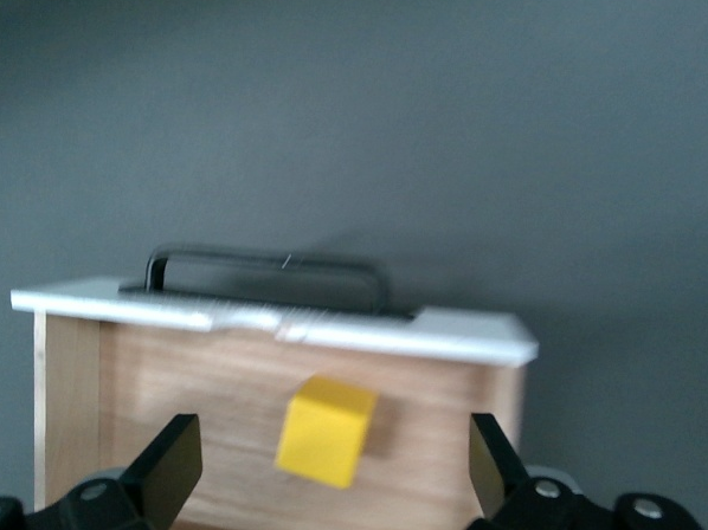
| est. distance the spot at 641,27 to the light-wood drawer floor at pixel 210,385 | 17.0 inches |
| which farther the light-wood drawer floor at pixel 210,385 vs the spot at 250,95 | The spot at 250,95 |
| depth to the spot at 491,53 | 14.9 inches |
| depth order the spot at 174,30 vs the spot at 457,385 - farther | The spot at 174,30 |
